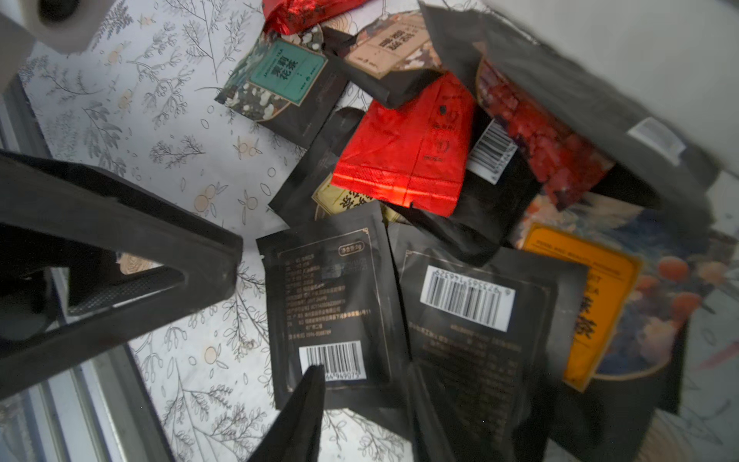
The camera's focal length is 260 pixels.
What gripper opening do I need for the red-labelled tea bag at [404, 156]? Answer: 0.050 meters.
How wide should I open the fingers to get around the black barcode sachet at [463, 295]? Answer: 0.016 meters.
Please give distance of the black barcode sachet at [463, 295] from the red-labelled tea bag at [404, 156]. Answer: 0.061 meters.
